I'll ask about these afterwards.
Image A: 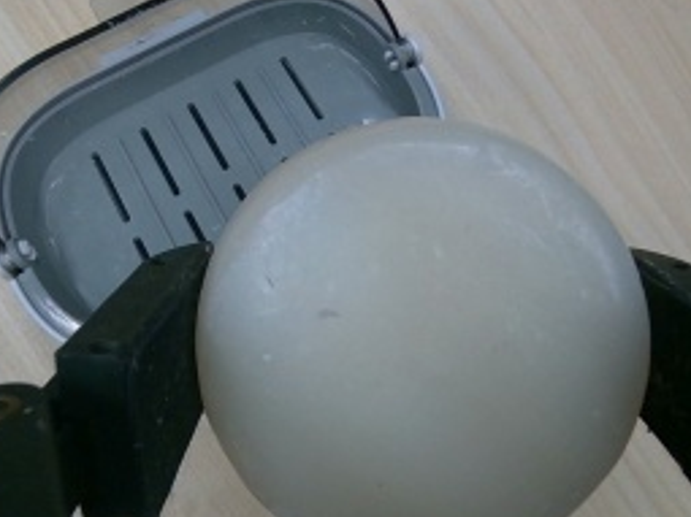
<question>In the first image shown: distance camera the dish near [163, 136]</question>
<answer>Approximately 17.6 centimetres</answer>
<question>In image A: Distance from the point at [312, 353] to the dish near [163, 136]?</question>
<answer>Approximately 12.1 centimetres</answer>
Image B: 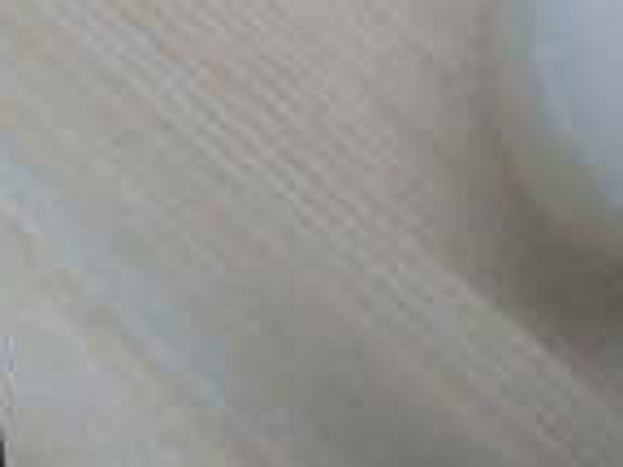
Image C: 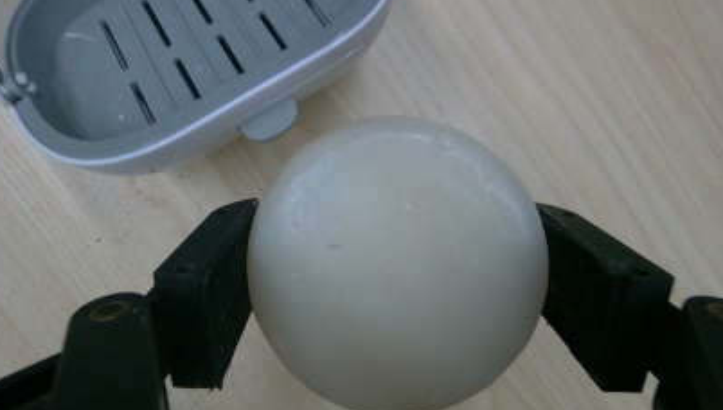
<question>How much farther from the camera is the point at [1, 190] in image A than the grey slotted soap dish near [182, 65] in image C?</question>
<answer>3.4 centimetres</answer>
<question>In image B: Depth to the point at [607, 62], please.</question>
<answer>Approximately 10.7 centimetres</answer>
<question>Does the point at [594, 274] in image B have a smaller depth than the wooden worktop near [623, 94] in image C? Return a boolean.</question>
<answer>True</answer>
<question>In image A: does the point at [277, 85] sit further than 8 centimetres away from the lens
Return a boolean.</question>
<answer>True</answer>
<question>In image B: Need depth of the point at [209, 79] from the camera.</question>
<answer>Approximately 15.5 centimetres</answer>
